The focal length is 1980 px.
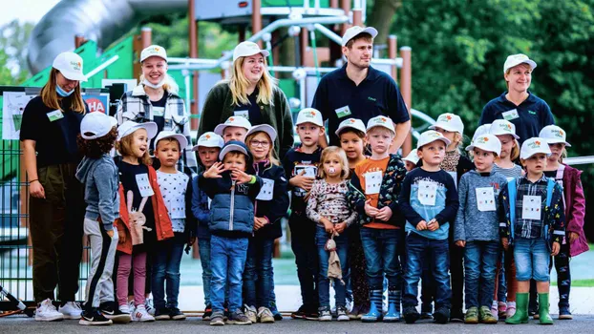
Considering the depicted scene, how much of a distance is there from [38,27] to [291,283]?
15709 mm

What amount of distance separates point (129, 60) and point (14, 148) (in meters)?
13.4

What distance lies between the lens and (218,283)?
51.4 feet

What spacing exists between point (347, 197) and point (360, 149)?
20.1 inches

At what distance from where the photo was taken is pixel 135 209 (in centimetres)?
1610

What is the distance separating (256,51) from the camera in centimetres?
1670

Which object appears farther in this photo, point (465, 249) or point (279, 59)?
point (279, 59)

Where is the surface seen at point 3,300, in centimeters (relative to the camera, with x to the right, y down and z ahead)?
(-258, 117, 1738)

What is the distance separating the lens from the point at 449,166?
54.8 ft

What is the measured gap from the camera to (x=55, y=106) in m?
16.1

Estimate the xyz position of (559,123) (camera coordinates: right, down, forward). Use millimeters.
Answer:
(6632, -1099, 50097)

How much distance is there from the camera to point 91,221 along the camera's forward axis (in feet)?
50.8

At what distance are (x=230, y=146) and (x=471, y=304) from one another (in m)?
2.35

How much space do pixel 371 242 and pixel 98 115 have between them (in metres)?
2.51

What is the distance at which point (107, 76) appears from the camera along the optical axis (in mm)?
30401

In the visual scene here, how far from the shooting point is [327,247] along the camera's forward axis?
53.3 feet

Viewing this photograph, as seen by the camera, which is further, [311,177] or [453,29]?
[453,29]

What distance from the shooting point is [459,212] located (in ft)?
53.0

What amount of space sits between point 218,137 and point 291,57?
2479 cm

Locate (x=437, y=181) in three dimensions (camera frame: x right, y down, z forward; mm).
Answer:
(1138, 120, 15998)

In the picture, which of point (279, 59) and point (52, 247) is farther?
point (279, 59)
